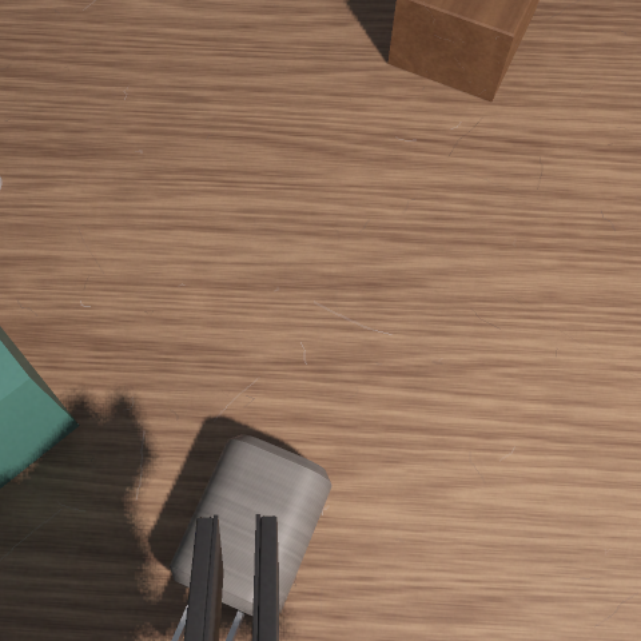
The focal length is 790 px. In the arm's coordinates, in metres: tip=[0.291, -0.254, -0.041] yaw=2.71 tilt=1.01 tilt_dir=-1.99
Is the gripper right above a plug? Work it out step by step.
Plug: pixel (237, 502)
Going straight down, the gripper lands at: (256, 568)
Error right in the image ≈ -0.005 m
Error up in the image ≈ 0.016 m
Image right, in the arm's axes = (cos(yaw), sin(yaw)) = (cos(2.71), sin(2.71)) = (-0.908, 0.418)
Image up, in the arm's axes = (-sin(yaw), cos(yaw)) = (-0.418, -0.908)
Move = error right × image right + error up × image up = -0.005 × (-0.908, 0.418) + 0.016 × (-0.418, -0.908) = (-0.002, -0.017) m
New position = tip + move = (0.291, -0.254) + (-0.002, -0.017) = (0.289, -0.271) m
Length of the move = √((-0.002)² + (-0.017)²) = 0.017 m
Lined up (within 0.02 m)? 0.017 < 0.02, so yes
